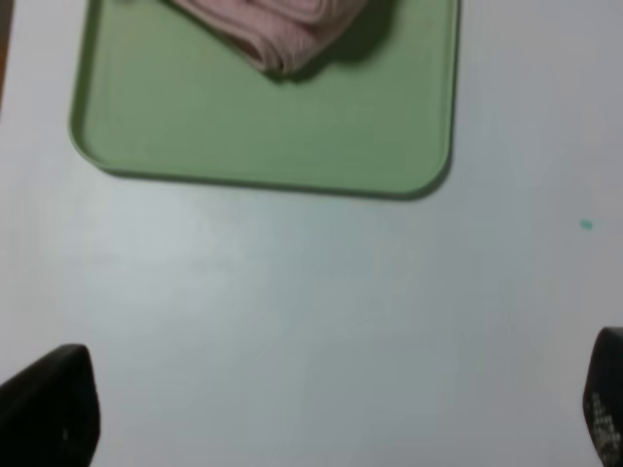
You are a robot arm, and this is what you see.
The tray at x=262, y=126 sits 11.9 inches from the gripper's fingertips.
